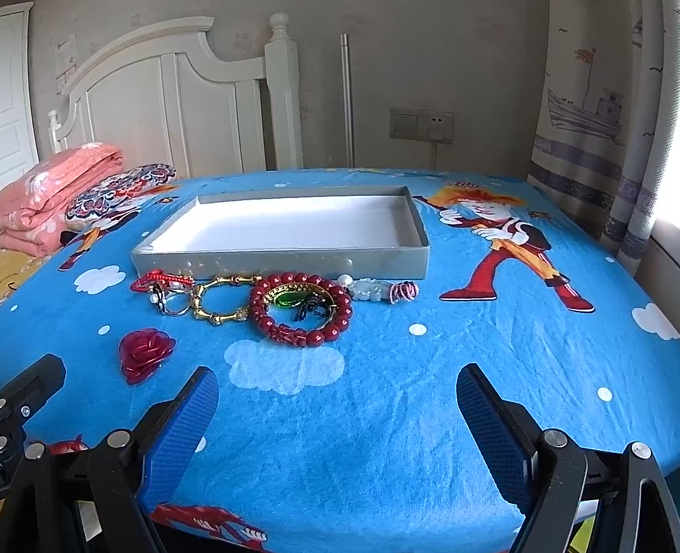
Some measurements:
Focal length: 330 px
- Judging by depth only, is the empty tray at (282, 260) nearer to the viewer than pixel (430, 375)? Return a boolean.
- false
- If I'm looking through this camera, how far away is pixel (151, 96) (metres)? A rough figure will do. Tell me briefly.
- Around 0.95 meters.
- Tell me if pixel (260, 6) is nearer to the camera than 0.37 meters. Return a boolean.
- false
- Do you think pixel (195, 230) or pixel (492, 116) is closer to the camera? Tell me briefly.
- Pixel (195, 230) is closer to the camera.
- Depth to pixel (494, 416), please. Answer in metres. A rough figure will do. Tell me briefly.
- The camera is 0.08 meters from pixel (494, 416).
